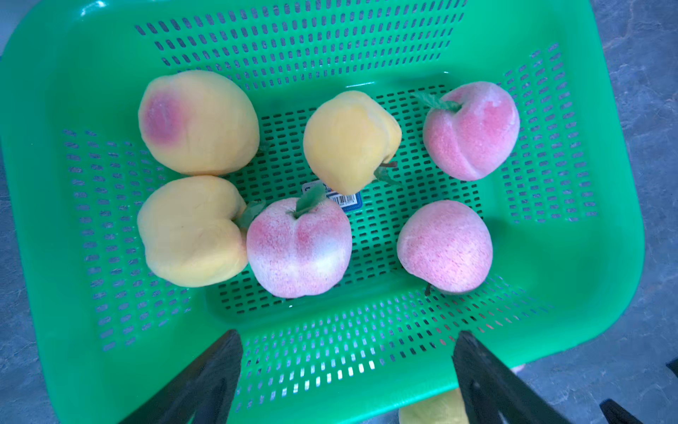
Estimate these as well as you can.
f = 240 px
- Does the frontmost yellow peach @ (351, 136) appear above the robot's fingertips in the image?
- Yes.
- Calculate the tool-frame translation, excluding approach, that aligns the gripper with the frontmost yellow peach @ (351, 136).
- Shift 0.6 centimeters right and 5.6 centimeters up.
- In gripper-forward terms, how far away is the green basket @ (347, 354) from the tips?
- 4.4 centimeters.
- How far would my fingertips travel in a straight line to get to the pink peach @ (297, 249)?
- It's 7.3 centimeters.
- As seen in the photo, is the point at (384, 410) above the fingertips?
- No.
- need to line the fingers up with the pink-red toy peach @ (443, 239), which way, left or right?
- Right, no doubt.
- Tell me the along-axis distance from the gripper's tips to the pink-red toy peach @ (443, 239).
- Something like 8.2 centimeters.
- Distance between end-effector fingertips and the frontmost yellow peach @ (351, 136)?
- Roughly 12.1 centimeters.
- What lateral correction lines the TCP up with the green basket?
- Roughly 0.2 centimeters right for the green basket.
